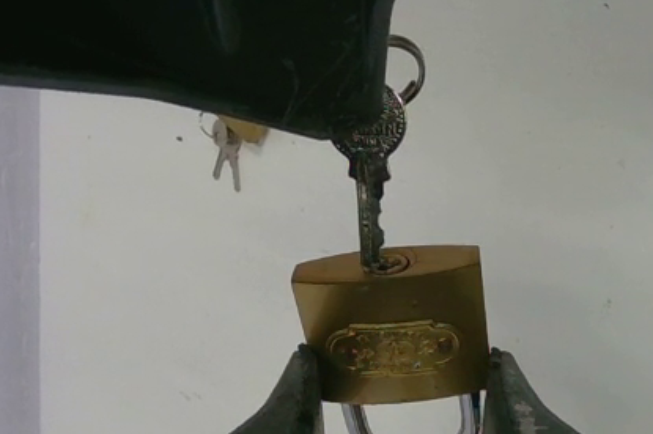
Q1. After rotating the image 180 degrees, is the small key at [225, 139] on the right or left of the padlock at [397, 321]?
A1. right

Q2. If the small key at [225, 139] were moved halfway toward the padlock, would it then be right of the padlock in the camera's view?
A2. no

